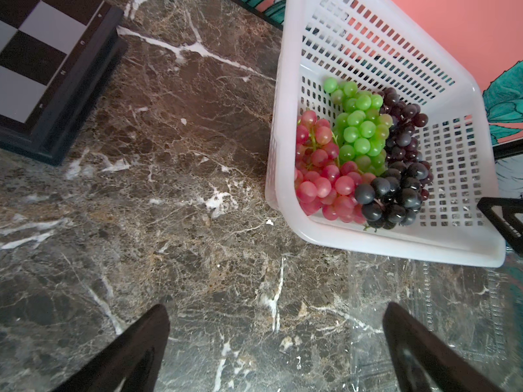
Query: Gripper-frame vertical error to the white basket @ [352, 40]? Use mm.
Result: Shift 123 millimeters up.
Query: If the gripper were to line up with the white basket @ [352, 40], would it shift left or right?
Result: I'd say right.
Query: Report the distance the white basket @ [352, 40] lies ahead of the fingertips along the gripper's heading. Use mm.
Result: Around 278 millimeters forward.
